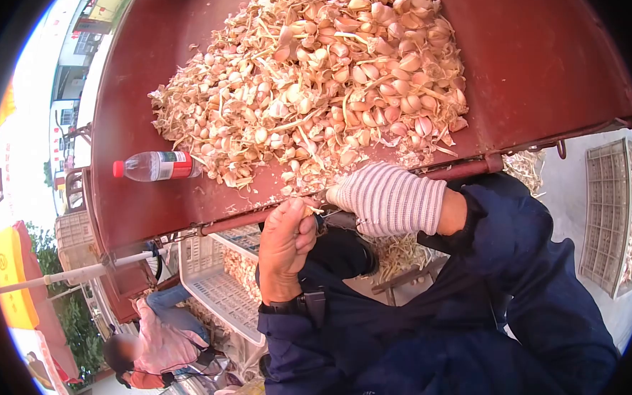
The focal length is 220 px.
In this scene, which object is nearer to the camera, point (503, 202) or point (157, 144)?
point (503, 202)

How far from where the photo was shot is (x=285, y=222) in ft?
0.887

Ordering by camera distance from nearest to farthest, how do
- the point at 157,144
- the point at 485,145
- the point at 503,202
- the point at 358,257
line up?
the point at 503,202 < the point at 485,145 < the point at 157,144 < the point at 358,257

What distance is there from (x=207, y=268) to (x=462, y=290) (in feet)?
3.559

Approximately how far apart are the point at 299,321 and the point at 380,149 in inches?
10.57

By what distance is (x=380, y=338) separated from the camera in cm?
31.8

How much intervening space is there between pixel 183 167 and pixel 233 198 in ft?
0.461

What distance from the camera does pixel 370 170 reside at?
23.2 cm

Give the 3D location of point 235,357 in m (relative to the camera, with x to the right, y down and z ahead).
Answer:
(-0.538, 1.032, 1.080)

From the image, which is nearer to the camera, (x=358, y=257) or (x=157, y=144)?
(x=157, y=144)

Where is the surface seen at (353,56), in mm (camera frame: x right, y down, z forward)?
(51, -196, 258)

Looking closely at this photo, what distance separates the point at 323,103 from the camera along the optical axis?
0.302 m

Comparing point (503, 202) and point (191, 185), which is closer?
point (503, 202)

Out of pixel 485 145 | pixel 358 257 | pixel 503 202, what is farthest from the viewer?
pixel 358 257

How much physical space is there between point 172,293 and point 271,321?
1011mm

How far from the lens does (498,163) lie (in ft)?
0.708

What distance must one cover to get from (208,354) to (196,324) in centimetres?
21.5

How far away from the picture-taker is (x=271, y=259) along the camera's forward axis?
0.862ft

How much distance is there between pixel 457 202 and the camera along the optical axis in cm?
18.9

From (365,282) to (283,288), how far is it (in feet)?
1.803

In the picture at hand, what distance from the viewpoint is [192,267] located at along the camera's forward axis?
894 millimetres

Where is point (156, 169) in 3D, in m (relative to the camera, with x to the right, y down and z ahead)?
(-0.331, -0.062, 0.365)

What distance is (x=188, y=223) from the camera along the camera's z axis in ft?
1.591
